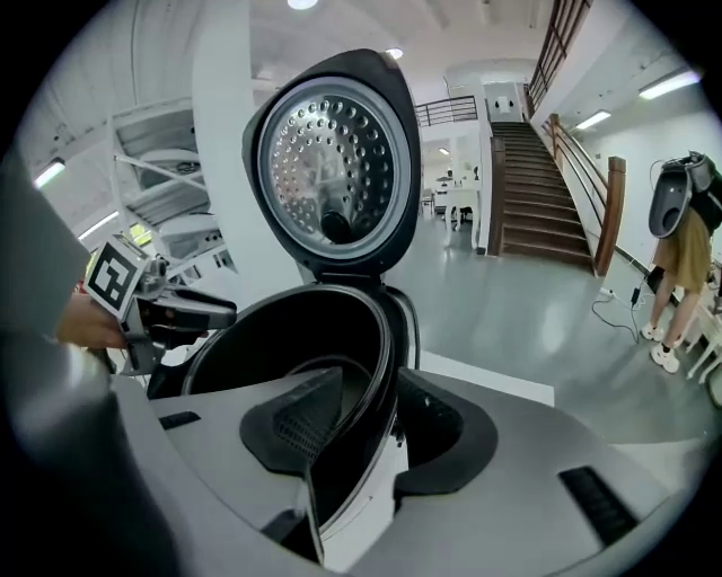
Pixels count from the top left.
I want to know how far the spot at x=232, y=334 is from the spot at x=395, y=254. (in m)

0.224

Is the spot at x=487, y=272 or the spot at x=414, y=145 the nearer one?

spot at x=414, y=145

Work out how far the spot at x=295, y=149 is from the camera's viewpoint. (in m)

0.172

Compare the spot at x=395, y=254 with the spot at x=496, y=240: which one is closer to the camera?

spot at x=395, y=254

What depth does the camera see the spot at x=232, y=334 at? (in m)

0.174

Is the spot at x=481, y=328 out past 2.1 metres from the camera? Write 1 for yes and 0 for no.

0

